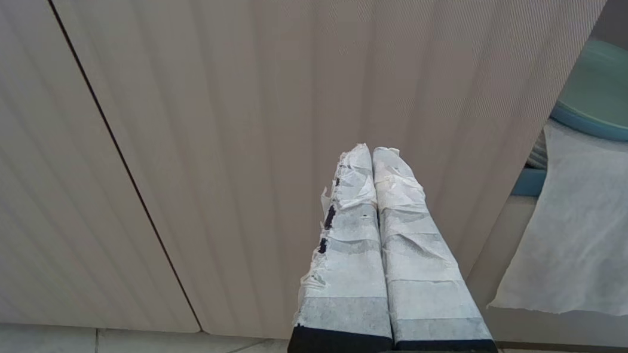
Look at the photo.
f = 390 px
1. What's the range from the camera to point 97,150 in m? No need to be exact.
0.41 metres.
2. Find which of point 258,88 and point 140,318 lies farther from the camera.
Point 140,318.
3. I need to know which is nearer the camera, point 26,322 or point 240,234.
Point 240,234.
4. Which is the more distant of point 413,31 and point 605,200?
Point 605,200.
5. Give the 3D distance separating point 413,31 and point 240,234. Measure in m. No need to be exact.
0.31 metres.
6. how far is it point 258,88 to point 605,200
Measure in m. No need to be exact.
0.41 metres.
